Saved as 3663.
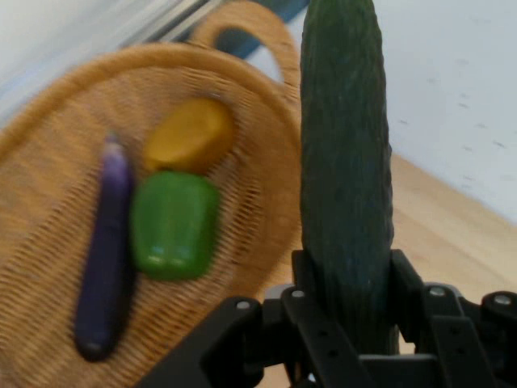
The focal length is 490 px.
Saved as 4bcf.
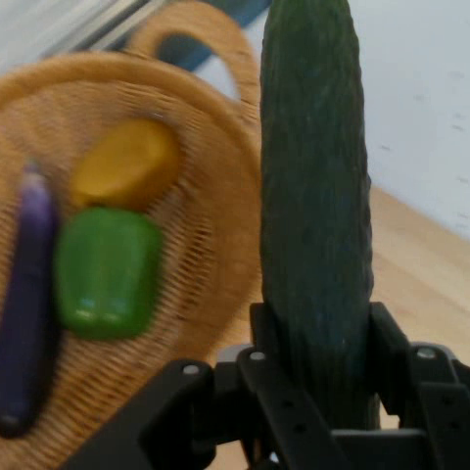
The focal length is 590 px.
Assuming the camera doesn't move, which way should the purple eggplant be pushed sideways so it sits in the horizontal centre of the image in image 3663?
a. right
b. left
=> a
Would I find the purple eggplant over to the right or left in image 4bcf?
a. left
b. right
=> a
